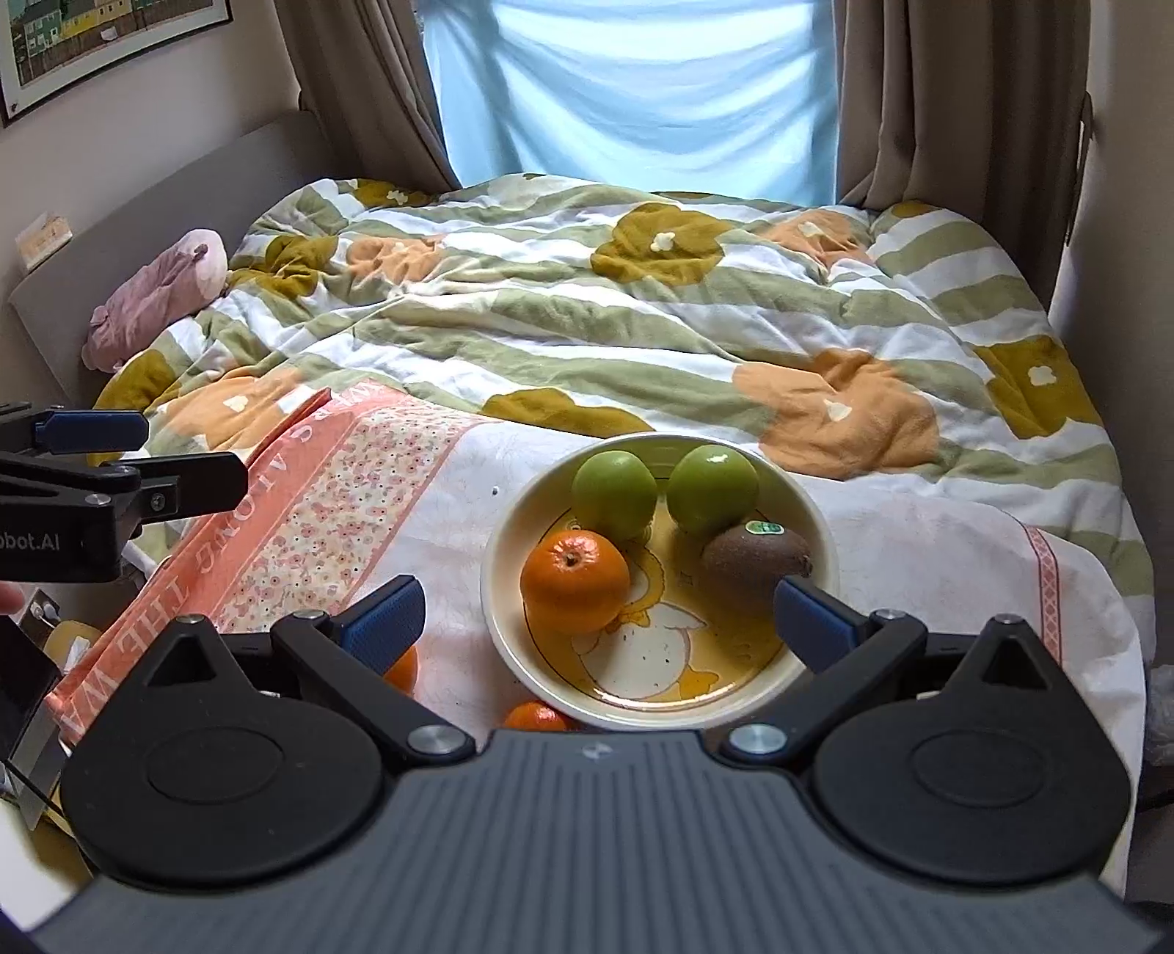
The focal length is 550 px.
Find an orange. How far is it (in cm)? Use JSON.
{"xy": [574, 582], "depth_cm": 27.7}
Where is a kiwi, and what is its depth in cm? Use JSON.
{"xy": [756, 562], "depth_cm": 27.4}
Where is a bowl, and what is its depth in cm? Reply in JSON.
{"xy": [505, 631], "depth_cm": 27.8}
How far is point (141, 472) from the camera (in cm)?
11.2
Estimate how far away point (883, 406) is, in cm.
63.1
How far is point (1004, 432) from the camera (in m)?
0.581
